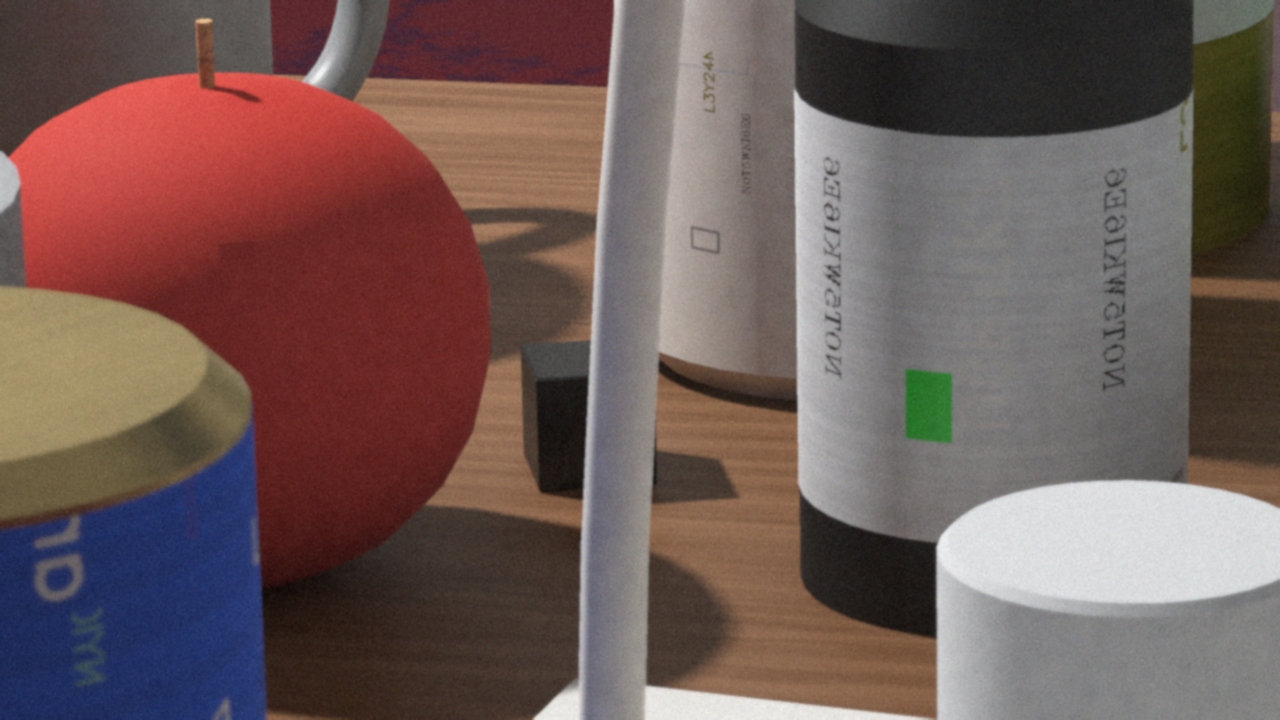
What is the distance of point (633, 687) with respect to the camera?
0.564 m

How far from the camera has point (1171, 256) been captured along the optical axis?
75.7 cm

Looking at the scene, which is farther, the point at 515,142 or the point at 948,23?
the point at 515,142

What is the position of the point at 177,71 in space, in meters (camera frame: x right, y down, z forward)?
(-0.081, -0.051, 0.903)

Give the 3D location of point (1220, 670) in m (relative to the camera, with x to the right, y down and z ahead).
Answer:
(0.073, 0.039, 0.646)

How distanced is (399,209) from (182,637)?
0.964ft

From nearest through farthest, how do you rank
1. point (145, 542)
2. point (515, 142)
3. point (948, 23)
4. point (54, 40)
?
1. point (145, 542)
2. point (948, 23)
3. point (54, 40)
4. point (515, 142)

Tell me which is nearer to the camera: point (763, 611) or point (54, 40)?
point (763, 611)

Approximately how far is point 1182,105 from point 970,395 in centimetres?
5.3

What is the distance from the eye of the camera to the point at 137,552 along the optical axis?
465mm

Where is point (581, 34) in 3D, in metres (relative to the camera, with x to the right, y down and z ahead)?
(-0.044, -0.245, 3.866)

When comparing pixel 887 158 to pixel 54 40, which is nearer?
pixel 887 158

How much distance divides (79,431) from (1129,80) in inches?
11.96

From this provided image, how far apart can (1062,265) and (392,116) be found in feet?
1.088

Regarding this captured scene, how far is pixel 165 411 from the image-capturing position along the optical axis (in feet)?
1.548

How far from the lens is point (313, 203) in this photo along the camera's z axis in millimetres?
753

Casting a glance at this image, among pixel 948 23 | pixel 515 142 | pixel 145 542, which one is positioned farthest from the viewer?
pixel 515 142

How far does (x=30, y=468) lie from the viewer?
0.460 meters

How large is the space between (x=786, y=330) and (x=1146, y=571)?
0.702ft

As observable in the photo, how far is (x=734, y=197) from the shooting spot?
0.858 meters

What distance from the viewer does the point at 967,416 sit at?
751mm

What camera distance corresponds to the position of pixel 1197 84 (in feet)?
3.084

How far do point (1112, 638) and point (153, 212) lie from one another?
0.177m
